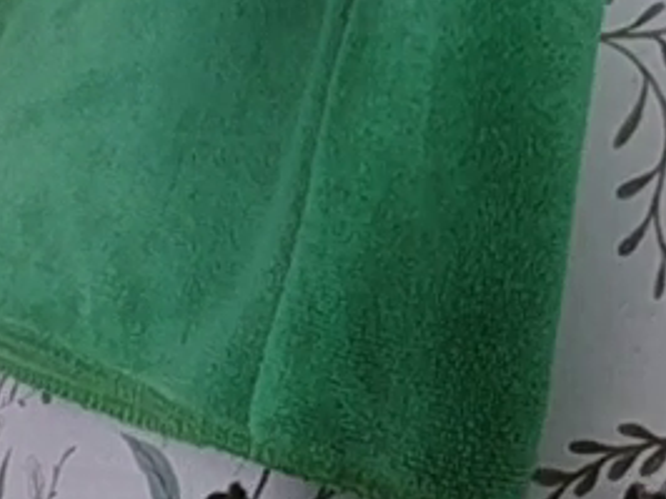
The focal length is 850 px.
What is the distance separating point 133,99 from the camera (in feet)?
0.751

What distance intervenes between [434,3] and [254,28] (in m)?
0.083

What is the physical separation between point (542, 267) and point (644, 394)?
1.13 inches

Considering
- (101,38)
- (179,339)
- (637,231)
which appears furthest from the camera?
(101,38)

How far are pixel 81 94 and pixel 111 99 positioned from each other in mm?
17

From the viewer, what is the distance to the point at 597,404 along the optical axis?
14.3 cm

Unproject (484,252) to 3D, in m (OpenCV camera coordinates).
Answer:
(0.024, 0.001, 0.135)

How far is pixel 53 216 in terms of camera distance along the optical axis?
23.9cm

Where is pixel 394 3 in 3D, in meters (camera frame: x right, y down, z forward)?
(0.010, -0.042, 0.141)

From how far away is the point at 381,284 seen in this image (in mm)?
138

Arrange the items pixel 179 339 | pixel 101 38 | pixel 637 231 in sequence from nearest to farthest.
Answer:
pixel 637 231
pixel 179 339
pixel 101 38

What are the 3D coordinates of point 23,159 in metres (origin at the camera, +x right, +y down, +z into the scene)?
(-0.098, -0.026, 0.257)

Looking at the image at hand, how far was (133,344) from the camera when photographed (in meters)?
0.205

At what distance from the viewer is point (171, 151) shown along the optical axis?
0.215 m

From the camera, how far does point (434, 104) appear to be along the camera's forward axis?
0.438 feet

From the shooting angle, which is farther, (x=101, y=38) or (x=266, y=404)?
(x=101, y=38)

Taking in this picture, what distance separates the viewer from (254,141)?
7.76 inches

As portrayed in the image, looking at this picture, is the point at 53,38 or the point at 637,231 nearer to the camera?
the point at 637,231

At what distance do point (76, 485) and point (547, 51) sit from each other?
165 millimetres

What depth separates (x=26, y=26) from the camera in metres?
0.281

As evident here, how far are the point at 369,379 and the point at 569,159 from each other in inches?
1.96

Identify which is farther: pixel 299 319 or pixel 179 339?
pixel 179 339
